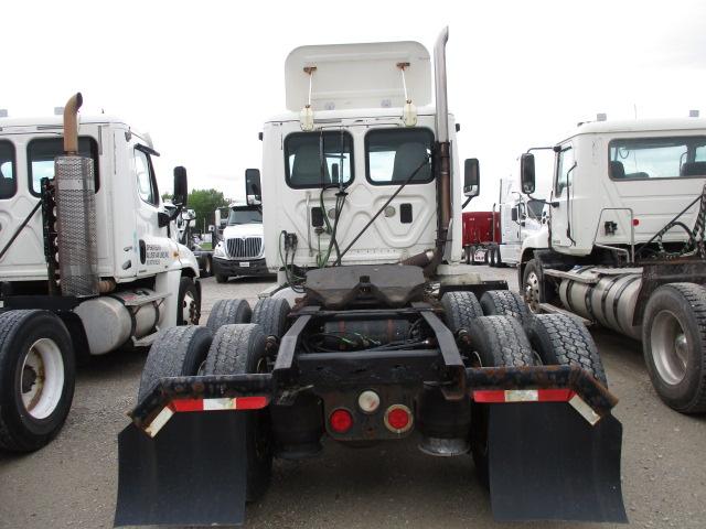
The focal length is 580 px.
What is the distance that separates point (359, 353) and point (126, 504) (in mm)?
1366

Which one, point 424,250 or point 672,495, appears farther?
point 424,250

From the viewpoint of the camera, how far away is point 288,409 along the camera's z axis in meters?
3.03

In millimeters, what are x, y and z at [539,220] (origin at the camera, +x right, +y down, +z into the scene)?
(3539, -825, 10898)

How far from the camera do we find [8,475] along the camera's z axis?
383 centimetres

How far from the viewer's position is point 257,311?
14.0 feet

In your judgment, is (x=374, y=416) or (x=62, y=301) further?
(x=62, y=301)

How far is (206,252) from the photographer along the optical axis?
20.9m

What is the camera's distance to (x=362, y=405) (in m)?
2.88

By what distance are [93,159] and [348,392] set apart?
450 centimetres

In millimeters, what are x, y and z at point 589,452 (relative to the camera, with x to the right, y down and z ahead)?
(1154, 917, 2809)

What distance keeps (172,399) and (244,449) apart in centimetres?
44

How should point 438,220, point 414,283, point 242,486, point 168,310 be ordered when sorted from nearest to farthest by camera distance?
1. point 242,486
2. point 414,283
3. point 438,220
4. point 168,310

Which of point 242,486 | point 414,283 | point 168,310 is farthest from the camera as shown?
point 168,310

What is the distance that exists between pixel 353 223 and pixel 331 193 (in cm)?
37

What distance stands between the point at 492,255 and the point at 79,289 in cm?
2004

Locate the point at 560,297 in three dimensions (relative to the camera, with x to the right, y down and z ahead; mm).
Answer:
(3030, 474, 8391)

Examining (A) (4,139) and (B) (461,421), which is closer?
(B) (461,421)

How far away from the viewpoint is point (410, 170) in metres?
5.77

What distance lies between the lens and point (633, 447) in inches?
158

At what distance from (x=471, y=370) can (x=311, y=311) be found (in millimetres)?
1586

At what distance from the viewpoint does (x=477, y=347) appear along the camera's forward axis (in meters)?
3.33

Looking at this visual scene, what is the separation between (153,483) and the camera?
2.86m
